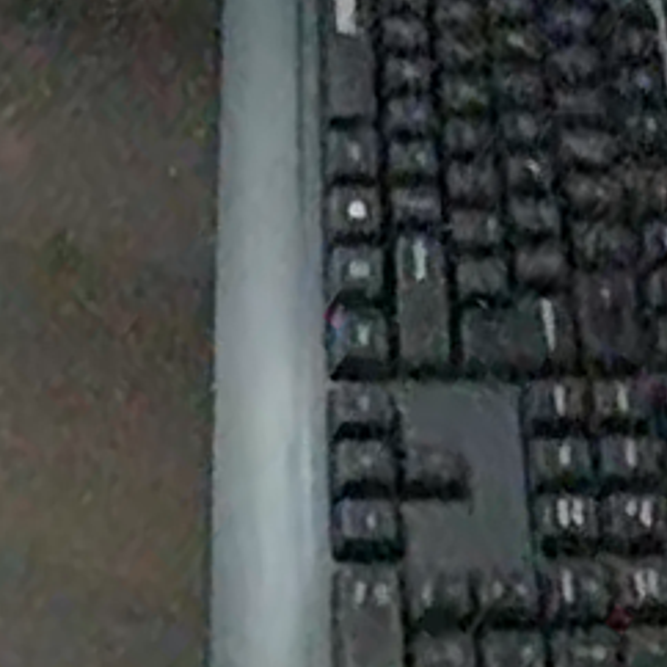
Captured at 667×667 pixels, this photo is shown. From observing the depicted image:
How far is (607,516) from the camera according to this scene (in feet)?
1.60

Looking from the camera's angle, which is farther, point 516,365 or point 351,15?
point 351,15

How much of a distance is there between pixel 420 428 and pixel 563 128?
126 millimetres

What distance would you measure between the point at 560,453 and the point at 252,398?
9.9cm

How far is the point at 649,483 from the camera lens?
0.49m

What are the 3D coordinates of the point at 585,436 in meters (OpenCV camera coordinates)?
(0.075, 0.031, 0.504)

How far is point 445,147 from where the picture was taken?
567 millimetres

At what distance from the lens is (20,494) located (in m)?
0.53

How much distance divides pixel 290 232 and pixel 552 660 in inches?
6.71

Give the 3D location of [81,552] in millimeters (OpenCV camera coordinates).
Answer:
(-76, 66, 514)

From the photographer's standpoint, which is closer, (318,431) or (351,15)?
(318,431)

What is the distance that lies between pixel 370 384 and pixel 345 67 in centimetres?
12.8

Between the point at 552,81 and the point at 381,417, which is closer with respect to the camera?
the point at 381,417

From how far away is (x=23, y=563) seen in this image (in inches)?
20.22

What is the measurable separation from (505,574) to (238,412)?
105 millimetres

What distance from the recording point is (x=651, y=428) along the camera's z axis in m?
0.50

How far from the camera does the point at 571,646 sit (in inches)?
18.37

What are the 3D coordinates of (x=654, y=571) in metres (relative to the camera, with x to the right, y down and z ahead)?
(0.091, 0.068, 0.478)

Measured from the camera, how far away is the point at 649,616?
1.548ft

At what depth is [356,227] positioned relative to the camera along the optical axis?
0.54 meters

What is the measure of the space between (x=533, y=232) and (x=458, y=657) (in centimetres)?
15.1
